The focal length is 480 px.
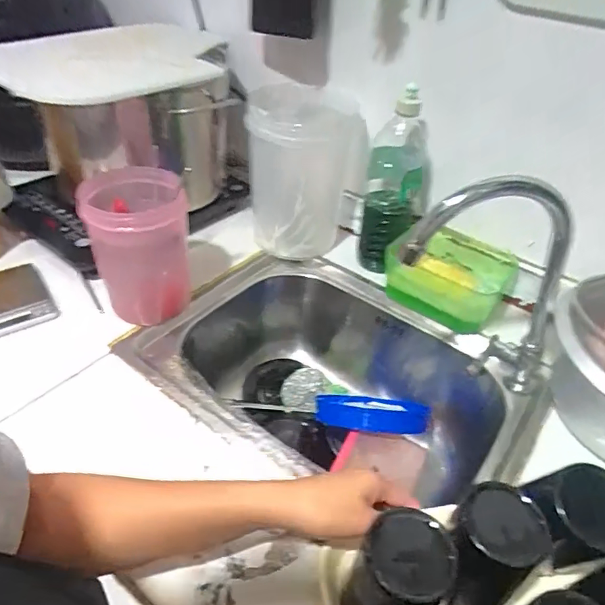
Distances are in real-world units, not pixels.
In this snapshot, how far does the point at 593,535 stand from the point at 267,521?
0.802 ft

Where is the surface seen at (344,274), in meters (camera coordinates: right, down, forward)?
(0.068, -0.045, 0.762)

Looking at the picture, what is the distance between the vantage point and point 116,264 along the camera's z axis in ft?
1.919

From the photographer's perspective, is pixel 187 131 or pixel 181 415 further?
pixel 187 131

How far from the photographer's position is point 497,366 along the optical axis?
62.7 centimetres

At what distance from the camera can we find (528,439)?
0.535 metres

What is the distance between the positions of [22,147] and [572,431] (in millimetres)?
945

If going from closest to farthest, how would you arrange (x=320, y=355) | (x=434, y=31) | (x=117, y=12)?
(x=434, y=31) → (x=320, y=355) → (x=117, y=12)

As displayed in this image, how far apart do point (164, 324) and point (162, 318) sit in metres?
0.015

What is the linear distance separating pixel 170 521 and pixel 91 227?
0.346m

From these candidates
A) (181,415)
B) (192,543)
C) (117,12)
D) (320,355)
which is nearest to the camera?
(192,543)

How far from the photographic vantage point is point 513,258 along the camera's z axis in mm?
693

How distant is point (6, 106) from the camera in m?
0.802

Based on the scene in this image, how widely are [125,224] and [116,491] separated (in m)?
0.283

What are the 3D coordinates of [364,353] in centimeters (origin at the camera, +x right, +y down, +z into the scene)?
(10.9, 8.9, 83.3)

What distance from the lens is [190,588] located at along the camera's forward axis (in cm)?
40.4

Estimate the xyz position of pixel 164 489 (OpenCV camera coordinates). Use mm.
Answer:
(-111, 150, 382)

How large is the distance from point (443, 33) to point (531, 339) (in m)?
0.396

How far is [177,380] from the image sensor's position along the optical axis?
570mm

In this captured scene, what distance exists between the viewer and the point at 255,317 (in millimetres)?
894

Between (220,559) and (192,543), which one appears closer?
(192,543)

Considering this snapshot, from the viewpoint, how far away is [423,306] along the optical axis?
2.203 feet

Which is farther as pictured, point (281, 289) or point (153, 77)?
point (281, 289)
